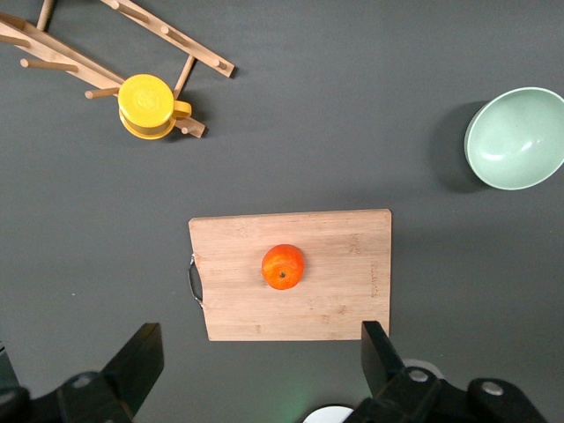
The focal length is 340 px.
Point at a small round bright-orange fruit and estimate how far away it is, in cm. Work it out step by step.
Location: (283, 266)
Edges: (282, 244), (282, 289)
Apparent size = 289 - 244 = 45 px
Physical size ≈ 7.1 cm
Distance from the camera = focal length · physical size / apparent size = 340 · 7.1 / 45 = 53.6 cm
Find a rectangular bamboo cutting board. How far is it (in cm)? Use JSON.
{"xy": [335, 300], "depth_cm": 58.9}
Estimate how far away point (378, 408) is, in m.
0.08
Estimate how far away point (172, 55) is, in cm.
50.6
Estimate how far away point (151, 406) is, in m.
0.71
